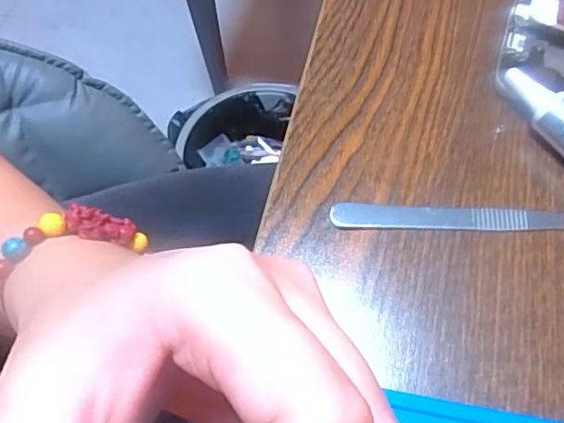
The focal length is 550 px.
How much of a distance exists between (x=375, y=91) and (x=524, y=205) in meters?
0.085

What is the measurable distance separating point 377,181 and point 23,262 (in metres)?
0.137

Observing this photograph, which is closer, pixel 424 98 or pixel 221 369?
pixel 221 369

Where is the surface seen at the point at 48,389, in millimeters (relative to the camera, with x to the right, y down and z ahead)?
(-53, 41, 133)

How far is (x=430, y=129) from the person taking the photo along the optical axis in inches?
9.65

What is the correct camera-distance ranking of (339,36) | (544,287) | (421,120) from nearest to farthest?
(544,287)
(421,120)
(339,36)

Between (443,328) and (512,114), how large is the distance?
0.357 feet

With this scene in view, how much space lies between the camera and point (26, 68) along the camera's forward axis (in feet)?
1.809

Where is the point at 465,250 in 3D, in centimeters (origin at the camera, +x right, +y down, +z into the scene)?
(7.5, 1.6, 21.6)

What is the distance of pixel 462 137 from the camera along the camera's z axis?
242 mm

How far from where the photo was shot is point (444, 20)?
0.903 ft

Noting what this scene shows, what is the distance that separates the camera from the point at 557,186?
227 millimetres

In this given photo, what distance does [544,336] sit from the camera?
19.6 cm

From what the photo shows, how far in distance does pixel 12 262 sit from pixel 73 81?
0.413m

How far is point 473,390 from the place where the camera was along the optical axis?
19.0cm

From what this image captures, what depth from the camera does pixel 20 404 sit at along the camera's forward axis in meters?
0.132

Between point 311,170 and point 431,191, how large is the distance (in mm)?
52

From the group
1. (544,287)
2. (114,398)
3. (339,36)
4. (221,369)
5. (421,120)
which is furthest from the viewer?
(339,36)

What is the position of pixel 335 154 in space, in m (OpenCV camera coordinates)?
(0.024, -0.025, 0.240)

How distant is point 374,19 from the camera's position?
0.279m

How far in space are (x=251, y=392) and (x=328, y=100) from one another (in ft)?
0.578

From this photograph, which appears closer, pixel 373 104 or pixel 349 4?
pixel 373 104

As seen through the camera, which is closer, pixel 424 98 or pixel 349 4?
pixel 424 98
